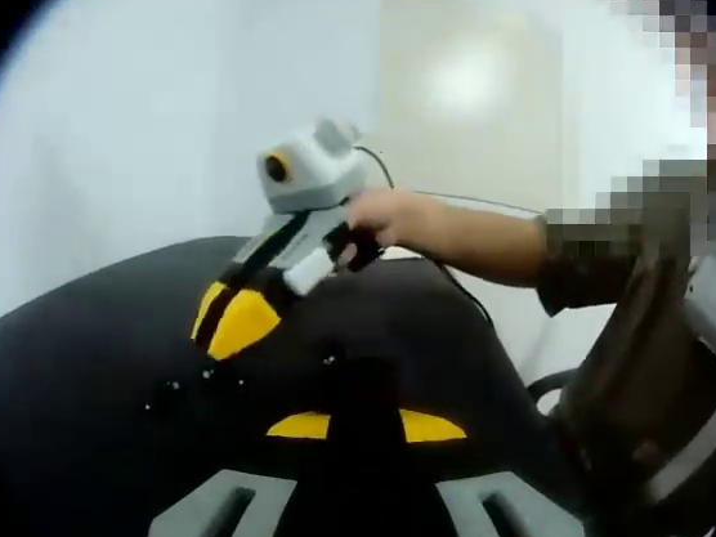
**Question:** What depth does the camera see pixel (309,63) at? In cm, please. Leave out the unit.
**Answer:** 62.4

**Question:** depth from camera for pixel (152,336)
In cm, please. Leave out the unit.
**Answer:** 18.3

**Question:** how far away is pixel (343,285) from the camera in this shot
In cm, please. Leave out the unit.
**Answer:** 35.5

**Question:** Find the distance between pixel (513,407) and the camera. In cm, please. Leave out the unit.
**Answer:** 13.3

**Question:** Which of pixel (474,402) and pixel (296,113) is at the greater distance from the camera?
**Answer:** pixel (296,113)

**Question:** Under 20 centimetres from the camera, pixel (157,272)?
**Answer:** no

